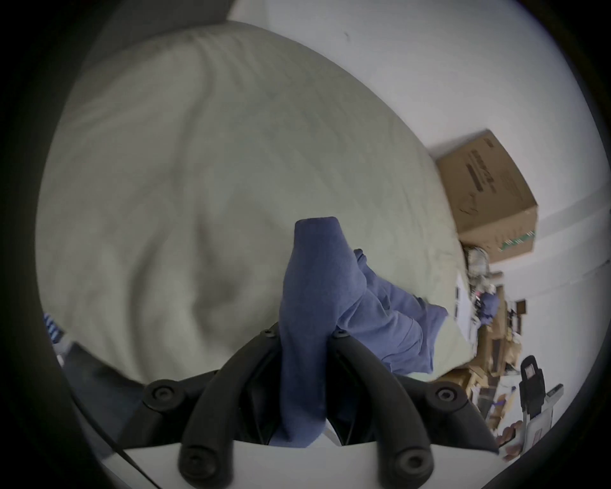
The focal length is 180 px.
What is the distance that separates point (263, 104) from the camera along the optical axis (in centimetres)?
21.8

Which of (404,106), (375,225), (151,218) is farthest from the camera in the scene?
(404,106)

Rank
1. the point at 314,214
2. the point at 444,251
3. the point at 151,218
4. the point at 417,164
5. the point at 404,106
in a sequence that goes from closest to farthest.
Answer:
the point at 151,218 < the point at 314,214 < the point at 444,251 < the point at 417,164 < the point at 404,106

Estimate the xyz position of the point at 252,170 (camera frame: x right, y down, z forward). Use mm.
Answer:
(-59, -82, 184)

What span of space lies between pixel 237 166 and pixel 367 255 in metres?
0.204

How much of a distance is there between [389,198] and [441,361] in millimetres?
463

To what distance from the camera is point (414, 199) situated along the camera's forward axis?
16.27 inches

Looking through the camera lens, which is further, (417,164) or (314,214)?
(417,164)

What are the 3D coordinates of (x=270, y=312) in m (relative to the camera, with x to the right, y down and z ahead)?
(-0.033, 0.063, 0.158)

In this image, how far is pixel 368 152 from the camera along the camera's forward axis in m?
0.339

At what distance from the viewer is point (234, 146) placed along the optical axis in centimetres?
17.8

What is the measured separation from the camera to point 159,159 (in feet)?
0.421

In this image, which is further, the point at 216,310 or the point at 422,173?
the point at 422,173

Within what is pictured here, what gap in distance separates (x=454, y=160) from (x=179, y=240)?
135.4cm

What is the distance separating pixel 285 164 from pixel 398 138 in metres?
0.552

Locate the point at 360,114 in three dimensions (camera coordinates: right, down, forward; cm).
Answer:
(15.1, -36.2, 40.0)

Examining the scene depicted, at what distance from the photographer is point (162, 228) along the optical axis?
0.123 metres

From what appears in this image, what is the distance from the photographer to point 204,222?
14.6cm

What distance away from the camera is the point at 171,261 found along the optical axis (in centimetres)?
12.2

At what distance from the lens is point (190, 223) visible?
0.138 meters

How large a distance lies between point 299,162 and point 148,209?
0.186 metres

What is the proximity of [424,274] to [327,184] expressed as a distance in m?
0.292

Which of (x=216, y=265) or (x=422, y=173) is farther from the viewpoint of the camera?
(x=422, y=173)
